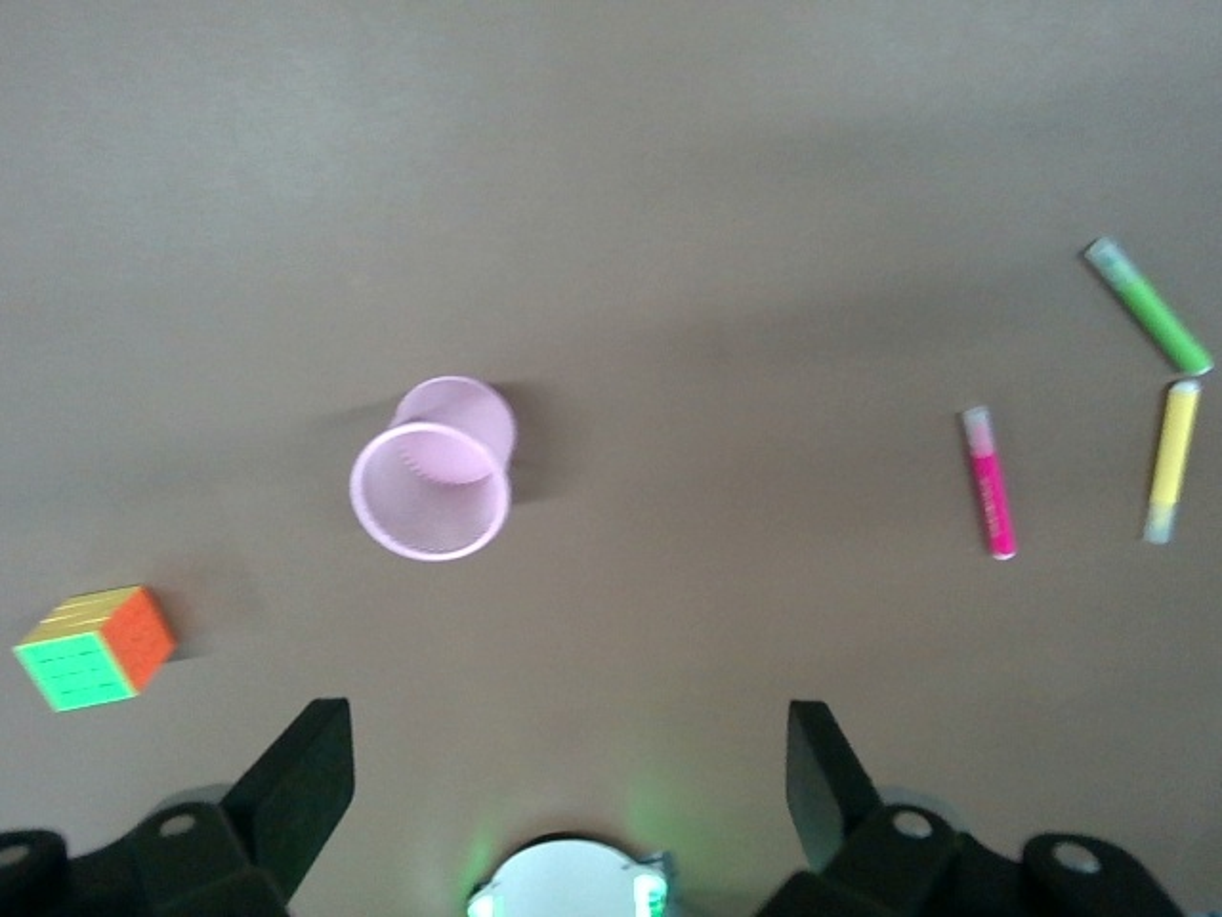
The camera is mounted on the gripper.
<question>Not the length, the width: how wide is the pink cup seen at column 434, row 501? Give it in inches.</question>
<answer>3.6</answer>
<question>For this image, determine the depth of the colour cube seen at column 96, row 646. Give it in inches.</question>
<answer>20.2</answer>
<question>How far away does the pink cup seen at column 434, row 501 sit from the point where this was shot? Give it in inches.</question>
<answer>20.0</answer>
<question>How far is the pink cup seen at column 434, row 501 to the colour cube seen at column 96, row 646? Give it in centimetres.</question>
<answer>26.1</answer>
